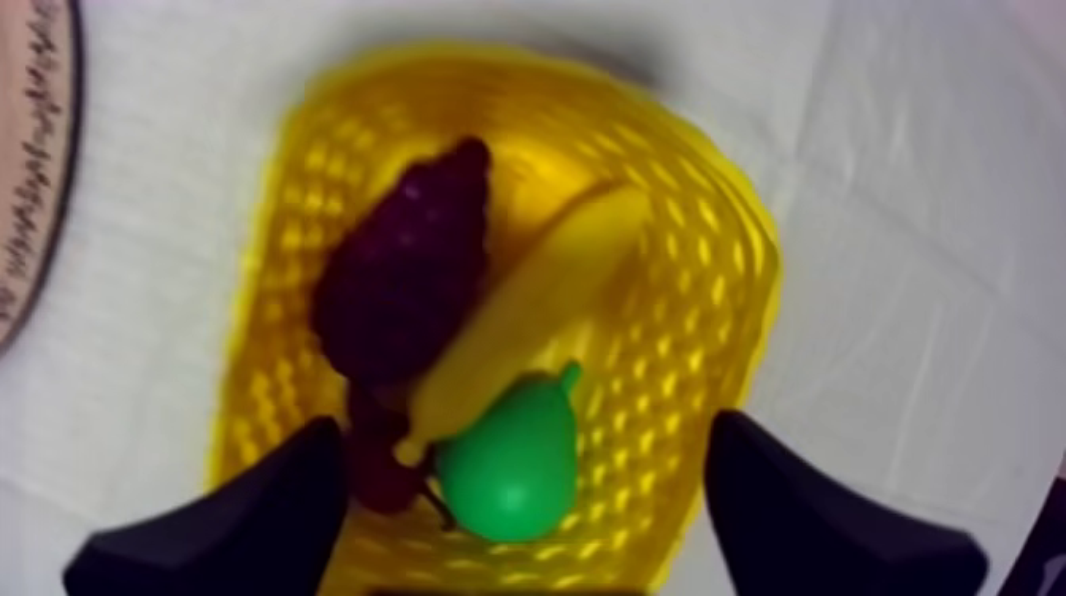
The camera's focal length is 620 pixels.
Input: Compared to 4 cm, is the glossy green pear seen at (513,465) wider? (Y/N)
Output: Y
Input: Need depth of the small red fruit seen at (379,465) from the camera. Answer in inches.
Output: 9.8 in
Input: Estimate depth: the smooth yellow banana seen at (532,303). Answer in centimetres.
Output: 26.3 cm
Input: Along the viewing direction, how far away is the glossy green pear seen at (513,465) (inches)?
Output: 9.9 in
